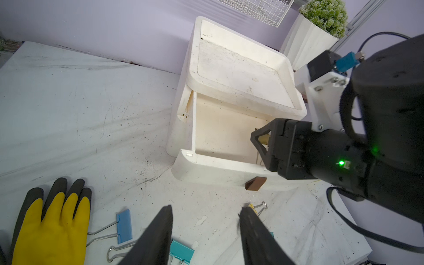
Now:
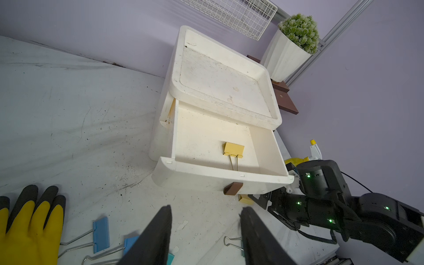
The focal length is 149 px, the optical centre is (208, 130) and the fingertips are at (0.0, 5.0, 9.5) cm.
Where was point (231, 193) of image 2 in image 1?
[253, 188]
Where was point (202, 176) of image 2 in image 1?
[224, 170]
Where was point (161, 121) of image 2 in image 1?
[178, 115]
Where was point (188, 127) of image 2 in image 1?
[206, 121]
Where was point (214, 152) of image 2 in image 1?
[233, 146]
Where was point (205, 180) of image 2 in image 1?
[226, 174]
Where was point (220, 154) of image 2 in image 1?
[240, 148]
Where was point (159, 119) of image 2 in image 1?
[177, 113]
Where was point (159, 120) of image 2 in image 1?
[176, 114]
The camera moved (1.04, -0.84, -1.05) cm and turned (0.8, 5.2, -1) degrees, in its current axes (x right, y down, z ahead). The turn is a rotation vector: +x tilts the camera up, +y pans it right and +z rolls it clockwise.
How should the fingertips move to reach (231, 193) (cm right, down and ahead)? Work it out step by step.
In image 1: (253, 188)
Lens distortion: small
Corrected for the turn = (253, 188) rotated by (-0.8, -5.2, 1) degrees = (238, 190)
Shift in x = 238 − 231 = 7 px, too small to triangulate
Depth by eye ≈ 26.7 cm
Right of the camera ≈ 4.1 cm
Down from the camera ≈ 10.6 cm
From the fingertips = (right, down, depth) − fingertips = (4.1, 10.6, 26.7) − (0.0, 5.0, 9.5) = (4.1, 5.6, 17.2) cm
Between the fingers? no
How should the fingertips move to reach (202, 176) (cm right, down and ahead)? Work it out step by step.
In image 1: (224, 170)
Lens distortion: small
Corrected for the turn = (224, 170) rotated by (-0.8, -5.2, 1) degrees = (210, 172)
Shift in x = 210 − 202 = 8 px, too small to triangulate
Depth by eye ≈ 22.0 cm
Right of the camera ≈ -0.9 cm
Down from the camera ≈ 6.4 cm
From the fingertips = (right, down, depth) − fingertips = (-0.9, 6.4, 22.0) − (0.0, 5.0, 9.5) = (-0.9, 1.4, 12.5) cm
Between the fingers? no
